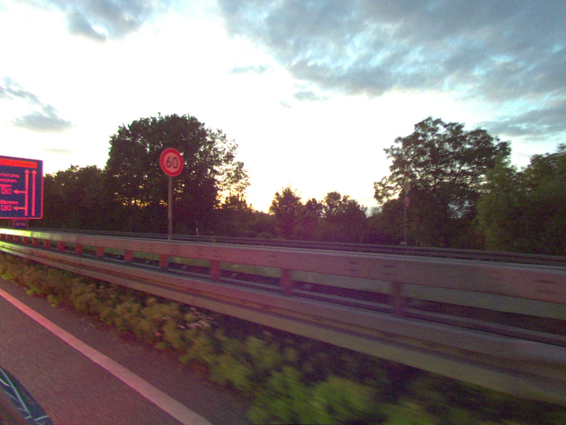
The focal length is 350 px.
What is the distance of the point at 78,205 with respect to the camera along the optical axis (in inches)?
1931

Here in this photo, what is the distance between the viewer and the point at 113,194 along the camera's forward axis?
41.5 m

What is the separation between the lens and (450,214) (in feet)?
94.2

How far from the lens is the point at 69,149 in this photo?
68.3 ft

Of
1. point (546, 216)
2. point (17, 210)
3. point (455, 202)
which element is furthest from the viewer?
point (455, 202)

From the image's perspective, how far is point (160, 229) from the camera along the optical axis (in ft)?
114

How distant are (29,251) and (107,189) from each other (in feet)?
107

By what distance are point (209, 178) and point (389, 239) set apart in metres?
16.1

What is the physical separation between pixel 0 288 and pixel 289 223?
104 ft

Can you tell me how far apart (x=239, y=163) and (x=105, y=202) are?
57.0ft

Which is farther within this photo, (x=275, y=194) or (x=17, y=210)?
(x=275, y=194)

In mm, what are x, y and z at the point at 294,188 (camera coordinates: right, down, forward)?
(1353, -2674, 40881)

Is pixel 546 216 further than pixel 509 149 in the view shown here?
No

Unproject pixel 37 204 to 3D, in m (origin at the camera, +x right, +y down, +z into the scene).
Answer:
(-13.83, -0.46, 20.32)

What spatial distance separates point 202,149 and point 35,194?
55.0 feet

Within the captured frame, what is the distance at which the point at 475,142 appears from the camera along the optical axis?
31.5 m

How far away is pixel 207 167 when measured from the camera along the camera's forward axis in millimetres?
29644

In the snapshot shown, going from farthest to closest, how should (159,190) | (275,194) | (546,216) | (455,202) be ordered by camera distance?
(275,194)
(159,190)
(455,202)
(546,216)

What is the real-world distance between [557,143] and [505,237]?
4775 millimetres

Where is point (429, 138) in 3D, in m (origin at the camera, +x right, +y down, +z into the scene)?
(13.00, -6.34, 30.75)

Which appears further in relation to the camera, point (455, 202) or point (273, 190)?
point (273, 190)

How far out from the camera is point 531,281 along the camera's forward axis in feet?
33.9

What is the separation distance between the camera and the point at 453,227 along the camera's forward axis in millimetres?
28227
